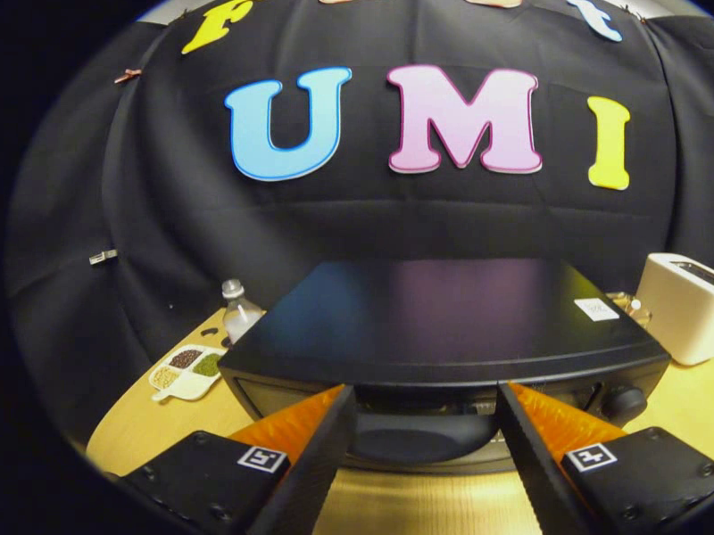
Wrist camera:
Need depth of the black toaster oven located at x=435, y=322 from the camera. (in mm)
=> Approximately 202 mm.
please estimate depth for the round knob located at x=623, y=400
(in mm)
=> About 112 mm from the camera.
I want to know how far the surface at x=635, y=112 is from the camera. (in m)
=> About 0.405 m from the camera.
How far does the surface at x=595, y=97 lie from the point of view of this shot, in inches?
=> 16.9 in, roughly.
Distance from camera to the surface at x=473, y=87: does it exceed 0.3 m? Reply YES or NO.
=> YES
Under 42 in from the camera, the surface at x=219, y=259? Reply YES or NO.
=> YES
